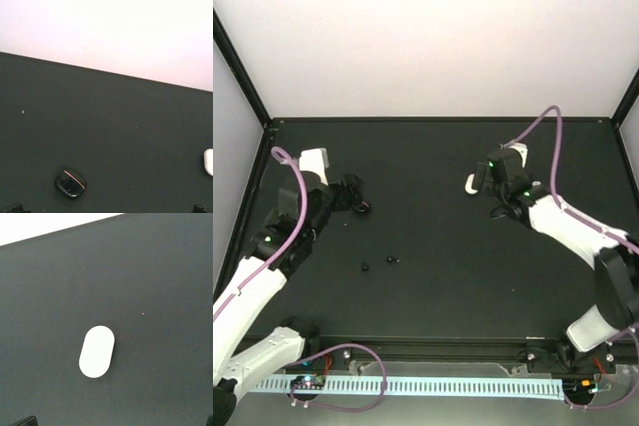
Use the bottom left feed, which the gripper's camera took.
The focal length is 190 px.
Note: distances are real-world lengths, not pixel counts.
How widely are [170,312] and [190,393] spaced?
0.348 ft

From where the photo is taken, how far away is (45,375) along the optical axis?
0.268 metres

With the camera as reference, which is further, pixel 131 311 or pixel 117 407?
pixel 131 311

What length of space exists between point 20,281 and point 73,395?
0.764ft

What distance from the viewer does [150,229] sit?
0.340m

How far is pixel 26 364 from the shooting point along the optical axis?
0.283 metres

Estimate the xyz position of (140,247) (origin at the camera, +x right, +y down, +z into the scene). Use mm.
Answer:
(59, -124, 327)

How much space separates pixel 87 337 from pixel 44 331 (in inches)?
3.12

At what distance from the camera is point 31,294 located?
1.121ft

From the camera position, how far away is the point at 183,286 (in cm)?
27.4

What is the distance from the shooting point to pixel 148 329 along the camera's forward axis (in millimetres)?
259

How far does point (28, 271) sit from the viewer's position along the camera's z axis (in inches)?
14.48

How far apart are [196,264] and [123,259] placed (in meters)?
0.117

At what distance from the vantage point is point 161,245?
317 millimetres

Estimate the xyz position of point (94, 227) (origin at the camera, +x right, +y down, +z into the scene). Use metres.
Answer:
(-0.023, -0.181, 0.378)

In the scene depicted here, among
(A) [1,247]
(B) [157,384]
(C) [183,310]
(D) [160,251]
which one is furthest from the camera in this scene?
(A) [1,247]

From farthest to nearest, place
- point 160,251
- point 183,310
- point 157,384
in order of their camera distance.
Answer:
1. point 160,251
2. point 183,310
3. point 157,384

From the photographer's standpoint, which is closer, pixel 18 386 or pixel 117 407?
pixel 117 407

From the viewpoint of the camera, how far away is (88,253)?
351 mm

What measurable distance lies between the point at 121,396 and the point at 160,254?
0.226m

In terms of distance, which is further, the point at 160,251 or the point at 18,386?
the point at 160,251

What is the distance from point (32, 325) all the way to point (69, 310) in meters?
0.063

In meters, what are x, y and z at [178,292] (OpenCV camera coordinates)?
(0.104, -0.039, 0.272)
